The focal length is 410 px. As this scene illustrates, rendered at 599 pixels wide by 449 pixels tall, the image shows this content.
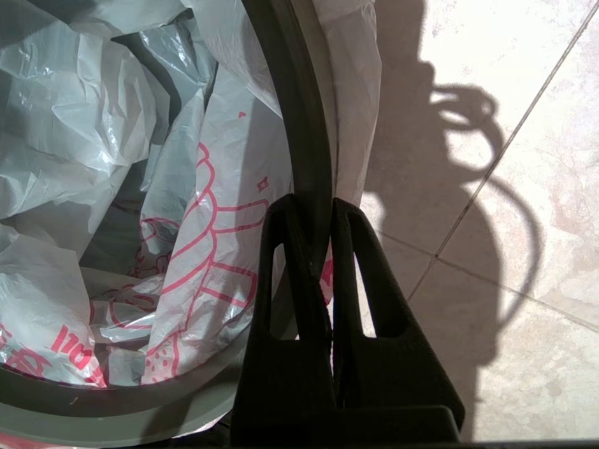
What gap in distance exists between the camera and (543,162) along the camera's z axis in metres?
0.341

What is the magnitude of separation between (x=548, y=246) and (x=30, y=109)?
40.6cm

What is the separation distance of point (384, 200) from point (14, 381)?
0.305 m

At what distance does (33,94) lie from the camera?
213mm

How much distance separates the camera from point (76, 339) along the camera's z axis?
181 mm

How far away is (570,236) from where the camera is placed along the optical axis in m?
0.364

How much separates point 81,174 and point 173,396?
0.134 meters

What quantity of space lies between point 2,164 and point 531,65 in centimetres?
35.5

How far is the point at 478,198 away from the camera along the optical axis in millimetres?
365

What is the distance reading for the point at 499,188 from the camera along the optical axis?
0.357 m

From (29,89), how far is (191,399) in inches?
7.10

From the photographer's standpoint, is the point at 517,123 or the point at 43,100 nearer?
the point at 43,100

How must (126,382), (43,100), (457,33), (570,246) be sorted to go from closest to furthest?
1. (126,382)
2. (43,100)
3. (457,33)
4. (570,246)

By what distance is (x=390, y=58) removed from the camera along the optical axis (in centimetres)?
32.7

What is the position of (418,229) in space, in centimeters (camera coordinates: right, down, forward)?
(11.1, 0.5, 39.0)

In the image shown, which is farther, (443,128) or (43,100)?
(443,128)

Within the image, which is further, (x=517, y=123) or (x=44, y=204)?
(x=517, y=123)

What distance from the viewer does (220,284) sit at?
171mm

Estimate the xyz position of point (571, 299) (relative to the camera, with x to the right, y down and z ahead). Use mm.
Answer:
(255, 71, 391)

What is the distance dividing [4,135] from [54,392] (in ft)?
0.448

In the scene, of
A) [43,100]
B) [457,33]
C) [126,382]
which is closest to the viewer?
[126,382]

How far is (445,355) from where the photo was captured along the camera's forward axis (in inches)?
17.77

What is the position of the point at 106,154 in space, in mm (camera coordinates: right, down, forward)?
(-106, -38, 222)
